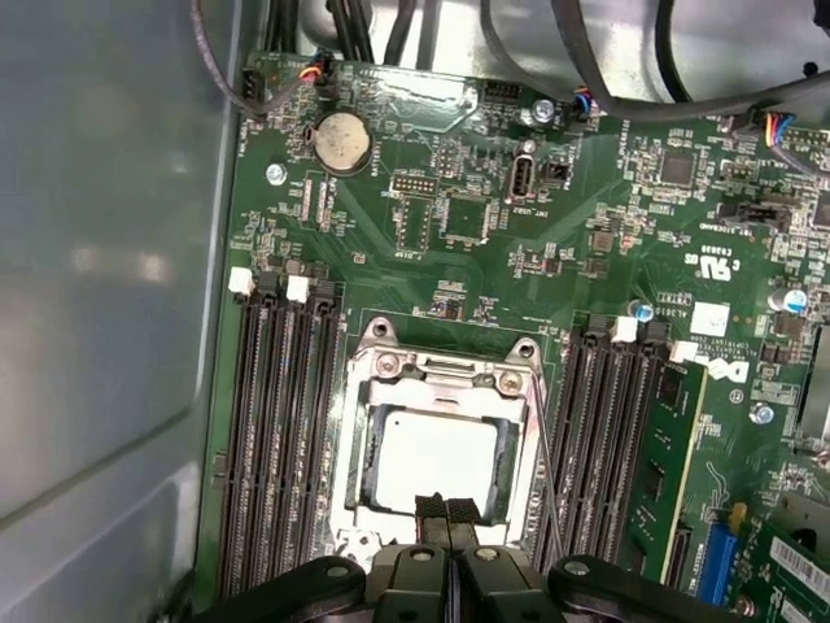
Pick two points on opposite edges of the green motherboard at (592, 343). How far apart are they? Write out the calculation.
Physical span: about 22.7 cm
Endpoints: (220, 334), (817, 349)
Span in the image = sqrt((817 - 220)^2 + (349 - 334)^2) = 597 px
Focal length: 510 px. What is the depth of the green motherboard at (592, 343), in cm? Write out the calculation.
Distance from the camera = focal length * physical span / span in the image = 510 * 22.7 / 597 = 19.4 cm
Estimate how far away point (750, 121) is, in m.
0.177
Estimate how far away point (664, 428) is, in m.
0.178
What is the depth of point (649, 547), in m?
0.178
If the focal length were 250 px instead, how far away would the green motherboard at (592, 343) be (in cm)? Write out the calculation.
Distance from the camera = focal length * physical span / span in the image = 250 * 22.7 / 597 = 9.5 cm
